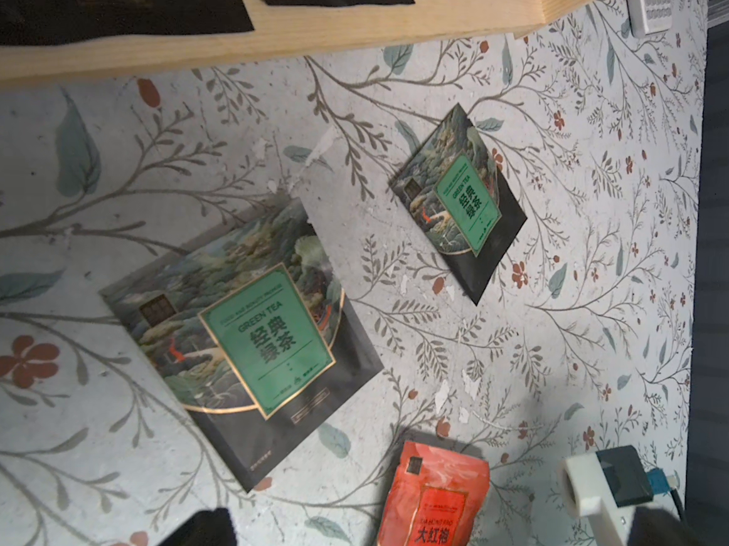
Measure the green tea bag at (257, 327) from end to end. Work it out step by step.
True span ≈ 9.2 cm
Edge pixels: (194, 240), (325, 419)
Span in pixels = √((325 − 194)² + (419 − 240)²) = 222 px
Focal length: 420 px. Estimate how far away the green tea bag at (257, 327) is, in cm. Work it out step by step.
Depth = focal length × true span / span in pixels = 420 × 9.2 / 222 = 17.4 cm
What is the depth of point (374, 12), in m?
0.188
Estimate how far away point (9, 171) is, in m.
0.129
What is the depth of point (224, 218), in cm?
17.1
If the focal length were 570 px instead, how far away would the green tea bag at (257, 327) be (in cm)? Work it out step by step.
Depth = focal length × true span / span in pixels = 570 × 9.2 / 222 = 23.6 cm
